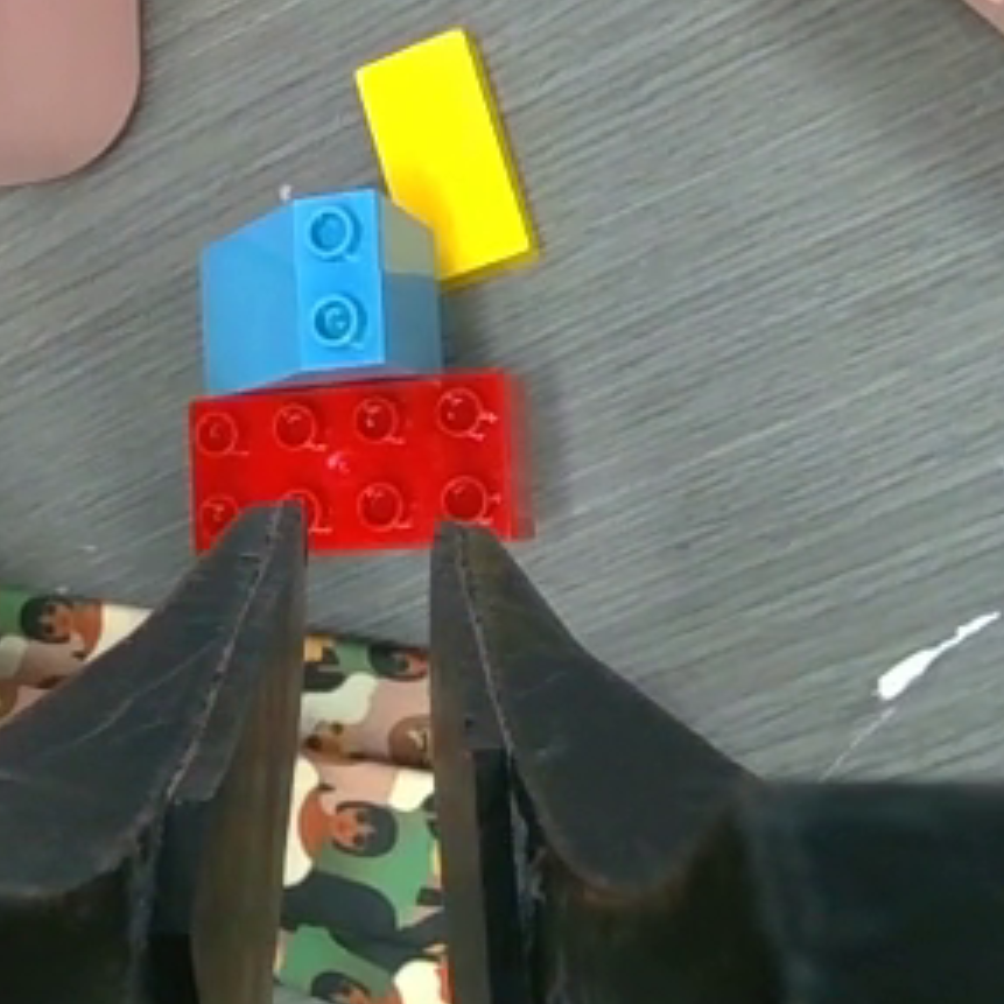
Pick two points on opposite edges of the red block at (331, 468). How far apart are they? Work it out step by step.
True size ≈ 6.3 cm
Edges: (193, 479), (511, 454)
Size in pixels = √((511 - 193)² + (479 - 454)²) = 319 px
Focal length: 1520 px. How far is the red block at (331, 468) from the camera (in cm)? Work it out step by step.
Distance = focal length · true size / size in pixels = 1520 · 6.3 / 319 = 30.0 cm
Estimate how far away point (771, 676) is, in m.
0.295
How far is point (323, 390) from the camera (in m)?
0.288
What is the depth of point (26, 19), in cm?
28.8
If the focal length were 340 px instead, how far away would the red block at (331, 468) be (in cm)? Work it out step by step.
Distance = focal length · true size / size in pixels = 340 · 6.3 / 319 = 6.7 cm
